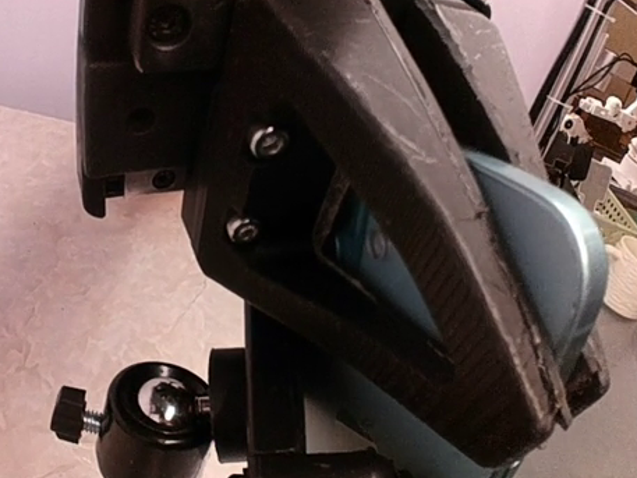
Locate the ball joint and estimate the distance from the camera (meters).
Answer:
[151, 424], 0.114 meters

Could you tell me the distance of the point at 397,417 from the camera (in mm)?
87

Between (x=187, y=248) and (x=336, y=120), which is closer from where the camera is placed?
(x=336, y=120)

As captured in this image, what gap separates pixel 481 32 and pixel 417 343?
59 millimetres

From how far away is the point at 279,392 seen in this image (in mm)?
97

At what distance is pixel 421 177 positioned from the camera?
62mm

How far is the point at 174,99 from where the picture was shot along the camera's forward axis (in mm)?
85

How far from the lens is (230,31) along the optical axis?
7.6cm

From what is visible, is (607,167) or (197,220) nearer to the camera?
(197,220)

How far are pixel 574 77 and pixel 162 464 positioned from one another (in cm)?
69.7

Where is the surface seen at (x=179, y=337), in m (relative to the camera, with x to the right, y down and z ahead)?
(-0.114, 0.081, 0.389)

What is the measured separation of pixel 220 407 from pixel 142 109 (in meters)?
0.07

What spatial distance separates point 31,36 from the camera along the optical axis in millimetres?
617

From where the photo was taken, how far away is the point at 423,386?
0.225 ft

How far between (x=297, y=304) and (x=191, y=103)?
4.1cm

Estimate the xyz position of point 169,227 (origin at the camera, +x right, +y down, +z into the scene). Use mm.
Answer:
(-156, -12, 499)

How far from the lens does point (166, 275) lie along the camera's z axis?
441 mm

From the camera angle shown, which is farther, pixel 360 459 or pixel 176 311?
pixel 176 311
